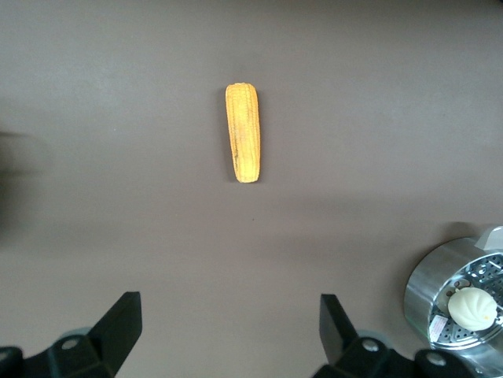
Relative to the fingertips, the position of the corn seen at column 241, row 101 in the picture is higher.
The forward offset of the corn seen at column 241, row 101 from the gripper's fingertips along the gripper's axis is 31 cm.
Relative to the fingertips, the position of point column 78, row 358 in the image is lower.
